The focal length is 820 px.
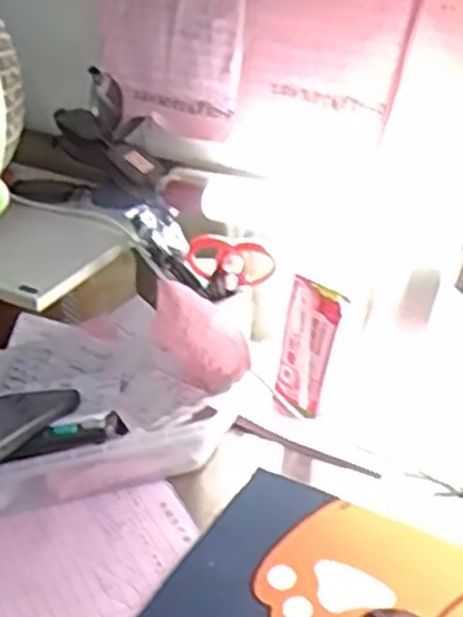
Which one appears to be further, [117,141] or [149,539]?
[117,141]

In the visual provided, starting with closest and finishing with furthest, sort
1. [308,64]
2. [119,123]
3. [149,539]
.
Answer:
[149,539] → [308,64] → [119,123]

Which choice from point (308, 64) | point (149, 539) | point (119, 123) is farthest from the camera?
point (119, 123)

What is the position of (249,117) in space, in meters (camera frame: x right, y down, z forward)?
(0.013, -0.156, 0.726)

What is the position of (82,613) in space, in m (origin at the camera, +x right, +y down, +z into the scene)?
(-0.104, 0.213, 0.542)

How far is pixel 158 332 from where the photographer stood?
2.383 ft

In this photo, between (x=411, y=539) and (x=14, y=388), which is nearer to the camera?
(x=411, y=539)

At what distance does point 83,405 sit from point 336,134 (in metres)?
0.294

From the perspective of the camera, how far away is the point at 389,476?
687mm

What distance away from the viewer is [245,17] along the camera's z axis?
27.41 inches

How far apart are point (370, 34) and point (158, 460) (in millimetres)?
355

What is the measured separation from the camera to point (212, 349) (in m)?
0.692

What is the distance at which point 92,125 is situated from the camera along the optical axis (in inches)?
30.11

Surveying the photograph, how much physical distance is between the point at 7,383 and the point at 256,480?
0.234 metres

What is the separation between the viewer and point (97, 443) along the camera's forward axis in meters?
0.600

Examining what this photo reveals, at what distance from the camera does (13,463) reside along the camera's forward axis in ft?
1.892

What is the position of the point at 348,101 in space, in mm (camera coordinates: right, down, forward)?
(87, -153, 672)

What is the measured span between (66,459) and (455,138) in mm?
368

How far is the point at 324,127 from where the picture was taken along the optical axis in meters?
0.686

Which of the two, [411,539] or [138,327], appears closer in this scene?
[411,539]

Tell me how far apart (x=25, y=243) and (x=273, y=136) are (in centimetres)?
23.6

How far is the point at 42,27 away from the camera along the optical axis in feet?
3.337

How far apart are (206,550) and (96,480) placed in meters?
0.106
